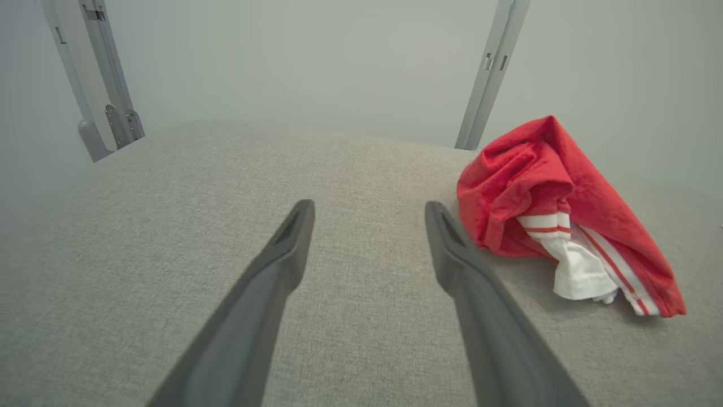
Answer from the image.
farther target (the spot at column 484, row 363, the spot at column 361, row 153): spot at column 361, row 153
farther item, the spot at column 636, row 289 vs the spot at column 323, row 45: spot at column 323, row 45
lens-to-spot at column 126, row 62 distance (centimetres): 74
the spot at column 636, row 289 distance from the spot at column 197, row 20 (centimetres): 93
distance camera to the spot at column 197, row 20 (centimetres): 68
